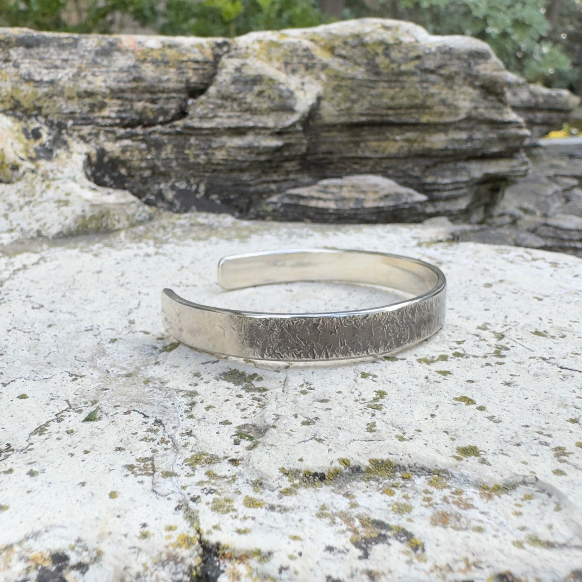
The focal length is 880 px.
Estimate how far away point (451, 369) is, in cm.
19.4
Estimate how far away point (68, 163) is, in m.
0.321
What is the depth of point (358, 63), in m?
0.351
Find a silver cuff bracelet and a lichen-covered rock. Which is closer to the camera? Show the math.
Silver cuff bracelet: at (313, 325), depth ≈ 18.9 cm
Lichen-covered rock: at (348, 200), depth ≈ 36.2 cm
Compare the depths: 18.9 < 36.2
Closer: silver cuff bracelet
